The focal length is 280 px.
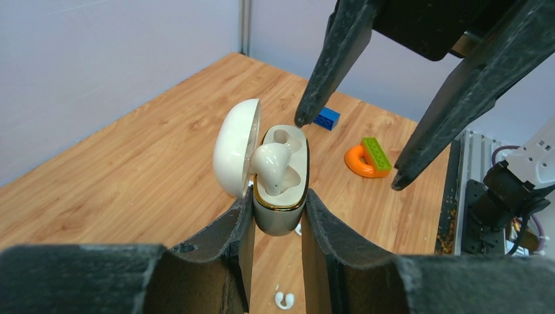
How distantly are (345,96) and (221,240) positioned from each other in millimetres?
793

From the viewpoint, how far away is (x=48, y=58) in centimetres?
46.9

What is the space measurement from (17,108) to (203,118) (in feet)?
1.07

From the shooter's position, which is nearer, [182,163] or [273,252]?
[273,252]

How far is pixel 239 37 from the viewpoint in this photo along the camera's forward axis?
0.92 metres

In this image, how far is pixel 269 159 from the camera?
0.347ft

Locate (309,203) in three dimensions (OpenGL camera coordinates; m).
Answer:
(0.011, -0.018, -0.118)

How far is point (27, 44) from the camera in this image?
0.44m

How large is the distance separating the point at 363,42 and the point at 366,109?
70.6cm

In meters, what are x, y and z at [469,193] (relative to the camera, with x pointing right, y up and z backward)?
(0.399, -0.074, -0.599)

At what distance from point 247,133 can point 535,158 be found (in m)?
0.51

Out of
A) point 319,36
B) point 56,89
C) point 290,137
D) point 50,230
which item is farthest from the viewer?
point 319,36

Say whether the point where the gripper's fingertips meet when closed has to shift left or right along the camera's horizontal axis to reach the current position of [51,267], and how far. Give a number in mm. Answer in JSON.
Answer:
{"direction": "left", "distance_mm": 26}

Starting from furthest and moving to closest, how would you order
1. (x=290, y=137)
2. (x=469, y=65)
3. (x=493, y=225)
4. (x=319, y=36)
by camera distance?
(x=319, y=36) → (x=493, y=225) → (x=290, y=137) → (x=469, y=65)

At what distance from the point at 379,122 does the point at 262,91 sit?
33.0 centimetres

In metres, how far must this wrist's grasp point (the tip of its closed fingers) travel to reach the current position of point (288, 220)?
0.04

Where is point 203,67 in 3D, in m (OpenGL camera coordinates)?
(-0.233, 0.270, -0.830)

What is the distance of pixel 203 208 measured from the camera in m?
0.51

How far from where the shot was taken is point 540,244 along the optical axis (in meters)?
0.53

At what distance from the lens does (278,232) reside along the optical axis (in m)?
0.12

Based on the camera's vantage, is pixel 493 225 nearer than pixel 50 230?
No

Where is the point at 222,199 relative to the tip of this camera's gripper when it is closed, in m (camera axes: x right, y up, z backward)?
(-0.109, -0.056, -0.375)

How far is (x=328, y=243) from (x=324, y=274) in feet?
0.04

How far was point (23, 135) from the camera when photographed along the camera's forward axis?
18.95 inches

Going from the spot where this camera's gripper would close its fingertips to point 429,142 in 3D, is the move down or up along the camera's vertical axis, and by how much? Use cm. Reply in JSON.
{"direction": "up", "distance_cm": 2.3}

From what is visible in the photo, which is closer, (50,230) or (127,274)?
(127,274)

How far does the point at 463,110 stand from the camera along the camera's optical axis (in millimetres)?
93
